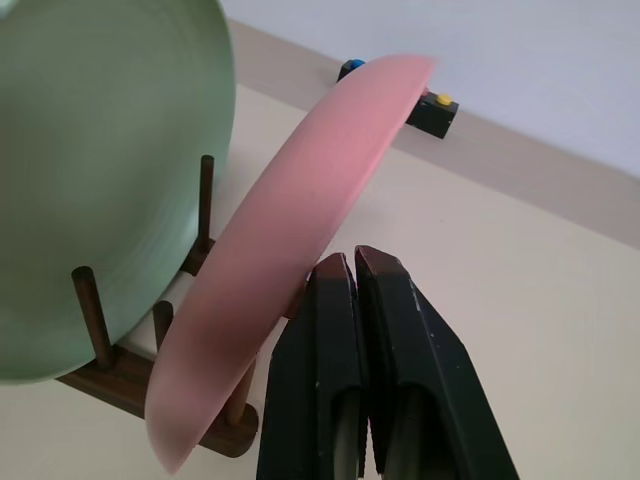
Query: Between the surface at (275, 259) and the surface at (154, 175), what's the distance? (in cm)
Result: Roughly 18 centimeters in a straight line.
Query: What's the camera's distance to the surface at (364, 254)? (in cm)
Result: Around 9 centimeters.
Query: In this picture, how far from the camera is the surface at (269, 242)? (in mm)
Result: The depth is 88 millimeters.
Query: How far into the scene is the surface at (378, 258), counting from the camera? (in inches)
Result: Around 4 inches.
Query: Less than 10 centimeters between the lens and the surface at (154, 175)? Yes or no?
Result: No
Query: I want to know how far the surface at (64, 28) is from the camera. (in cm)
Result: Maybe 15 centimeters.
